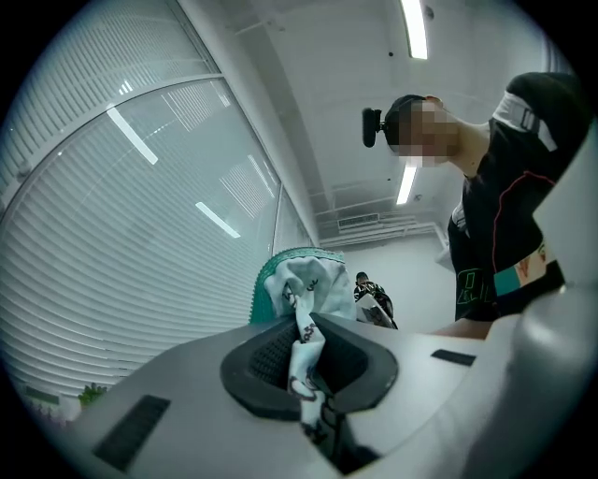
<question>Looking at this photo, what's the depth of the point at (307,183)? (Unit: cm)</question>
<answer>around 257.2 centimeters</answer>
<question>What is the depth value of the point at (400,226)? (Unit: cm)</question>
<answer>around 270.9 centimeters</answer>
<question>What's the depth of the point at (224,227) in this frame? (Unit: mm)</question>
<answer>around 603 millimeters</answer>
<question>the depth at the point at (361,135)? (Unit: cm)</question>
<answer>around 174.6 centimeters</answer>
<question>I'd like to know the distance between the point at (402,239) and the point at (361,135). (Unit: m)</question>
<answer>around 2.542 meters</answer>
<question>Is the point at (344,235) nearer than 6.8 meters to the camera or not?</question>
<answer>yes</answer>
